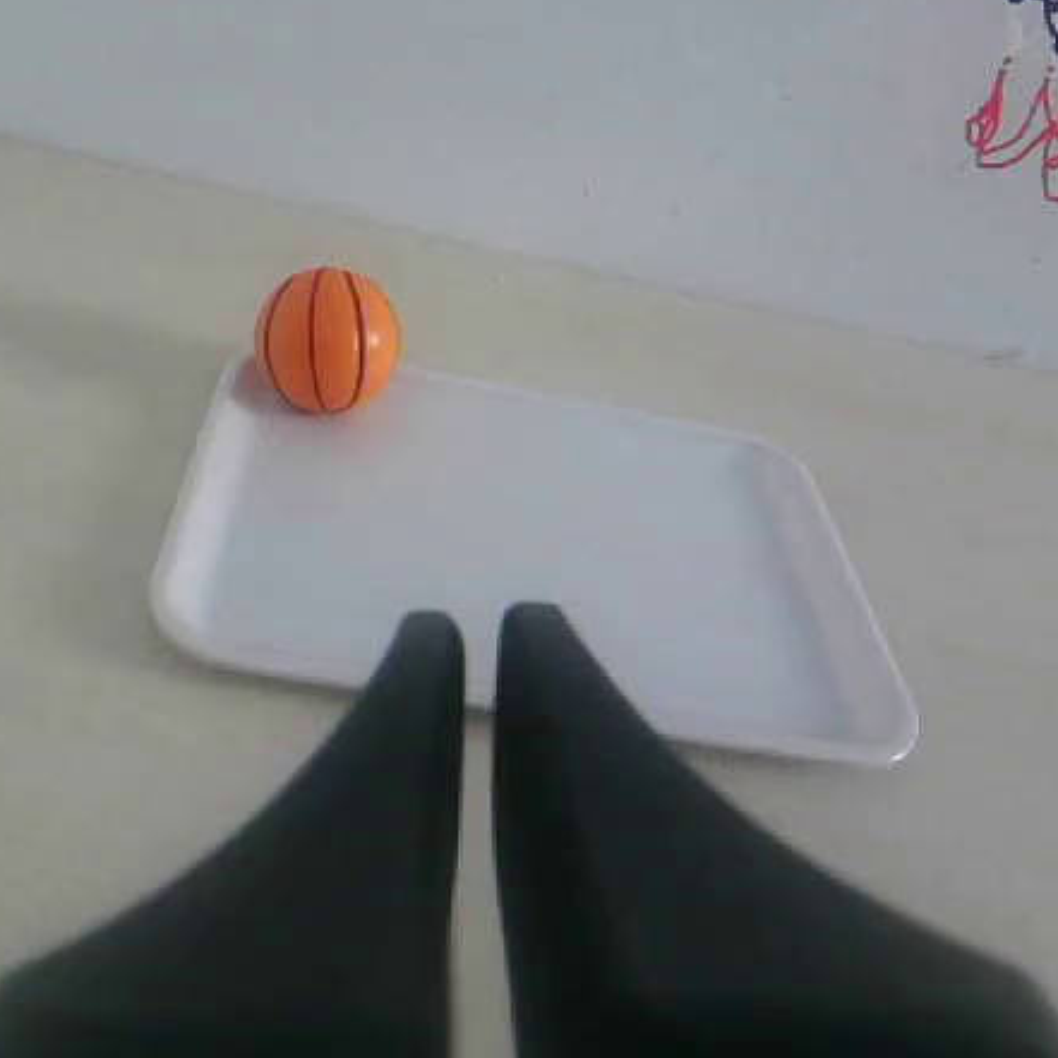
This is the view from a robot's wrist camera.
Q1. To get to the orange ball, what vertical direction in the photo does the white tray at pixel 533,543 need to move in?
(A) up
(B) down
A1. A

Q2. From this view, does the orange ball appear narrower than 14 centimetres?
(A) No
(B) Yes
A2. B

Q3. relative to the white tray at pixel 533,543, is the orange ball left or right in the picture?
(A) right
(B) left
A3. B

